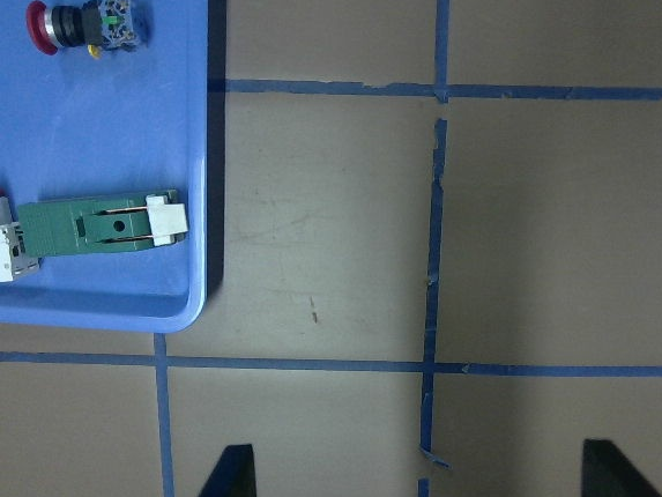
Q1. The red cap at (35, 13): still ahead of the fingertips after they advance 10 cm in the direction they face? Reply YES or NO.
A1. YES

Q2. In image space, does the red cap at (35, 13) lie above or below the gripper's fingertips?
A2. above

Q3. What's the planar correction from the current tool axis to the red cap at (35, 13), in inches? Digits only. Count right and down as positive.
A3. (-10.3, -8.3)

